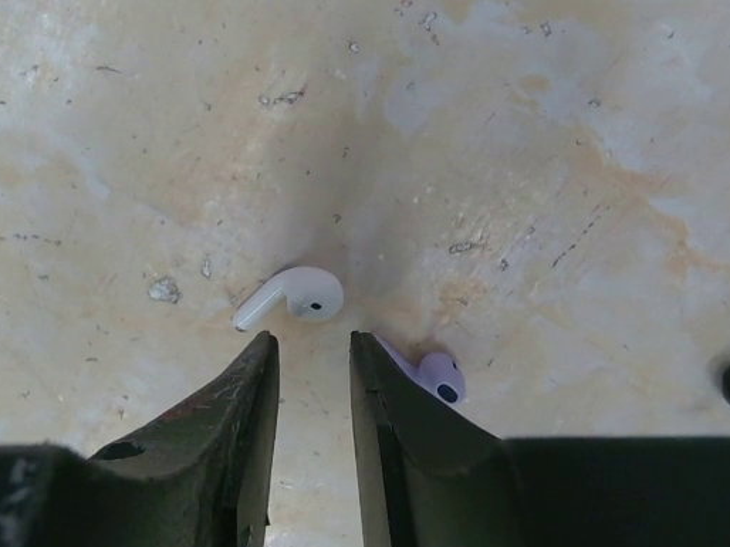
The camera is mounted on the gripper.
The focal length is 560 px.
distance from camera to the lavender earbud at 438,375? -> About 15.6 cm
From the viewpoint of this shot, is the white earbud at 296,297 under 20 cm away? -> Yes
Can you tell me which is farther away, the surface at 269,526 or the surface at 617,316? -> The surface at 269,526
In this image, which is closer: the surface at 538,121 or the surface at 297,408? -> The surface at 538,121
